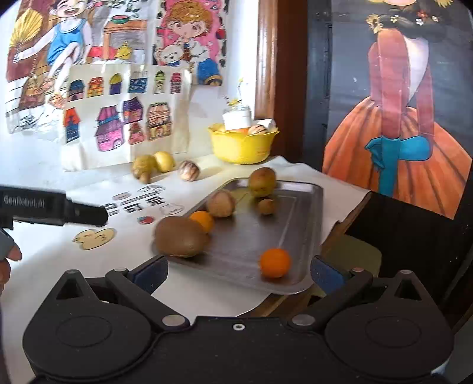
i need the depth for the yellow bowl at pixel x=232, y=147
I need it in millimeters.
570

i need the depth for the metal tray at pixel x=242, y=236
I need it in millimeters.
305

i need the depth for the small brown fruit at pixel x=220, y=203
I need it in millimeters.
337

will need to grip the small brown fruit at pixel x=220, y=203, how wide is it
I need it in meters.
0.046

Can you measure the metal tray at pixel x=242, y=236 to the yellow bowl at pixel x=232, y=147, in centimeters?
33.0

